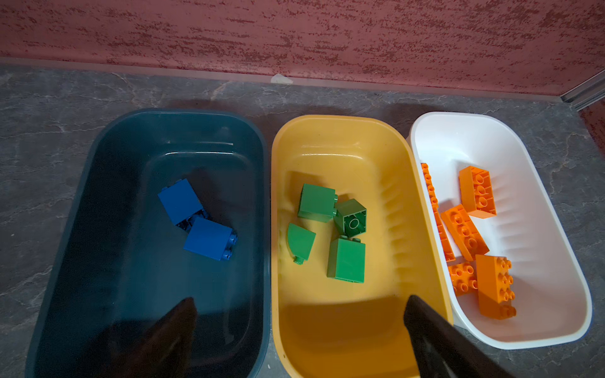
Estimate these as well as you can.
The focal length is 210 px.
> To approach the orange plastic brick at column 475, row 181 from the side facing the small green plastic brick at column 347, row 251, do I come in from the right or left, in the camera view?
left
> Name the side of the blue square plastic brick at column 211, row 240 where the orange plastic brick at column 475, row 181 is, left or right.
right
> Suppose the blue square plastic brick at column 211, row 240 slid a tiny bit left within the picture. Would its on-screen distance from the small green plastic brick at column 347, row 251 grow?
yes
